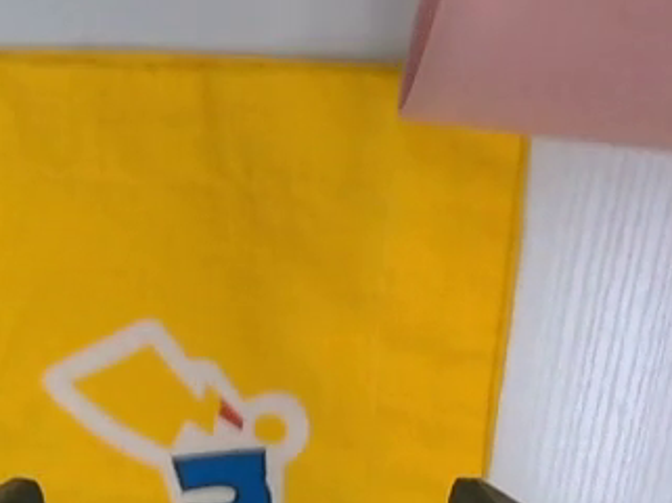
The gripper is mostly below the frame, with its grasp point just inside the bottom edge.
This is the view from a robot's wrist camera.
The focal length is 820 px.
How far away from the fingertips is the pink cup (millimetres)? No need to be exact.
164
